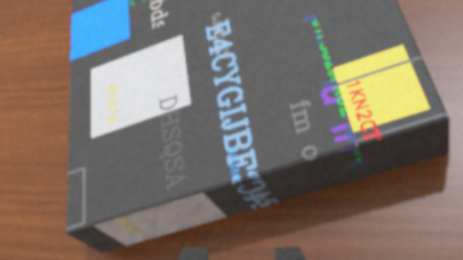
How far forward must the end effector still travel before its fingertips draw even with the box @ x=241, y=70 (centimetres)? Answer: Projected onto the approach axis, the distance from the fingertips to the box @ x=241, y=70 comes to 4 cm.
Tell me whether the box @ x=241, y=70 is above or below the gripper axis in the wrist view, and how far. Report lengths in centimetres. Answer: In the end effector frame, the vertical misalignment between the approach axis and the box @ x=241, y=70 is 5 cm up.
